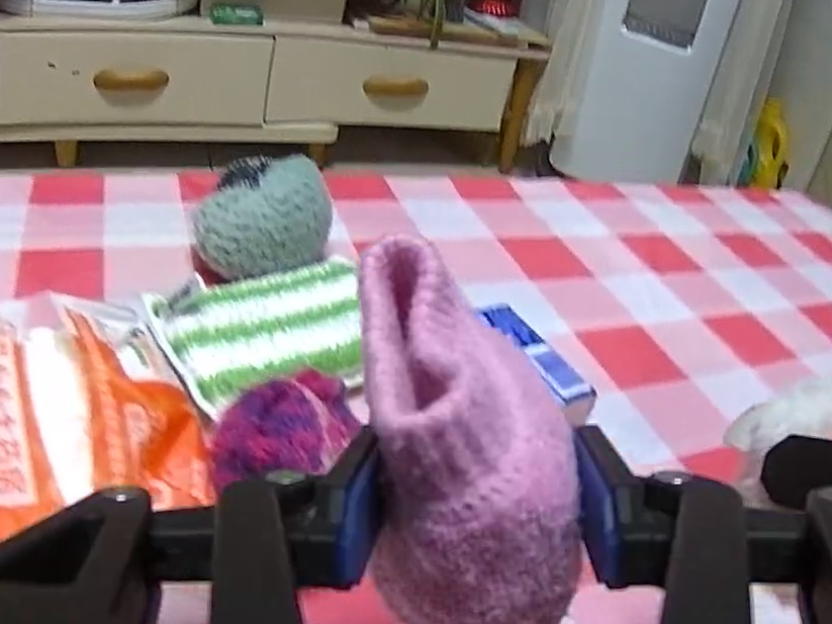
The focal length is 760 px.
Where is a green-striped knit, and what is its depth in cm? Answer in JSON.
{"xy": [261, 327], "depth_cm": 33.4}
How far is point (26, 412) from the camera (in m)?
0.196
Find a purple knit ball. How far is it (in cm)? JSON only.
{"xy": [281, 433], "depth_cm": 22.8}
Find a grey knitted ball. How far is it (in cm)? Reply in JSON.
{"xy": [261, 215], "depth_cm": 37.6}
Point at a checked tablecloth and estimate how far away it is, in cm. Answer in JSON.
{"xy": [690, 286], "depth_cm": 52.6}
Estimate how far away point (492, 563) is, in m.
0.116
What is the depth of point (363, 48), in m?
1.348
